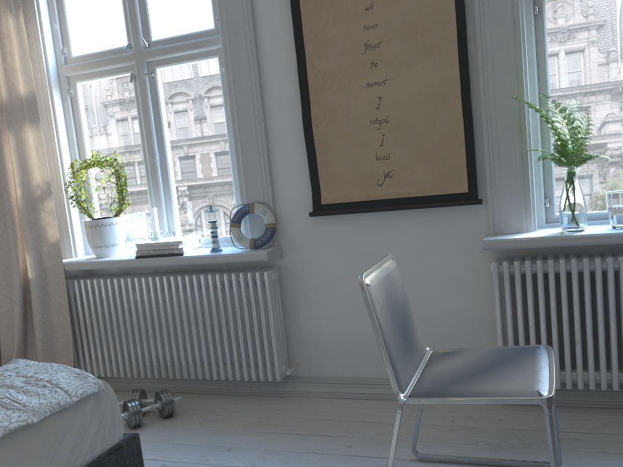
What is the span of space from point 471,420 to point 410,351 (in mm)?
831

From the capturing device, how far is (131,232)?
355cm

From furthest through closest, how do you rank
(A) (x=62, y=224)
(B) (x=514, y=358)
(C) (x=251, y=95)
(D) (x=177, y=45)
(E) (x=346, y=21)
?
1. (A) (x=62, y=224)
2. (D) (x=177, y=45)
3. (C) (x=251, y=95)
4. (E) (x=346, y=21)
5. (B) (x=514, y=358)

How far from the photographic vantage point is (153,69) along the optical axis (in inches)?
131

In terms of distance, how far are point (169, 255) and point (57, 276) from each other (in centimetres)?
70

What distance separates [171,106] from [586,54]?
2.00m

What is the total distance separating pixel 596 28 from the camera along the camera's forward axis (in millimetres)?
2642

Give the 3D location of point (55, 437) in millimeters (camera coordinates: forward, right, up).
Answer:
(1720, -700, -558)

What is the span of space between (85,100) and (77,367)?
4.87 feet

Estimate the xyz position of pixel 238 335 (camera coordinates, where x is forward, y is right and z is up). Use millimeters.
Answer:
(3150, -362, -507)

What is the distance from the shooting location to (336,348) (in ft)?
10.1

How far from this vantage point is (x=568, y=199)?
100 inches

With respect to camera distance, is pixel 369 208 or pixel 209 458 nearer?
pixel 209 458

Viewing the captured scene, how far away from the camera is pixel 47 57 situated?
11.3 ft

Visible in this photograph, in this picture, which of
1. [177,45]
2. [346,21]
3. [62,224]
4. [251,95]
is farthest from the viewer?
[62,224]

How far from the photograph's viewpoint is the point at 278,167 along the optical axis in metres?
3.07

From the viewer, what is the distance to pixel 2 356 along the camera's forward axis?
11.3ft

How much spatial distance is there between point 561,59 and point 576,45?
0.25ft

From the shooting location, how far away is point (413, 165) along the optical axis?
281cm

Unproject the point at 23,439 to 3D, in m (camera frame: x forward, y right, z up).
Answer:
(1.64, -0.75, -0.54)

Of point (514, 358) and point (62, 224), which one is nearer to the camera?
point (514, 358)

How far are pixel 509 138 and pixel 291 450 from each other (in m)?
1.57

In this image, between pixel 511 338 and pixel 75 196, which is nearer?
pixel 511 338
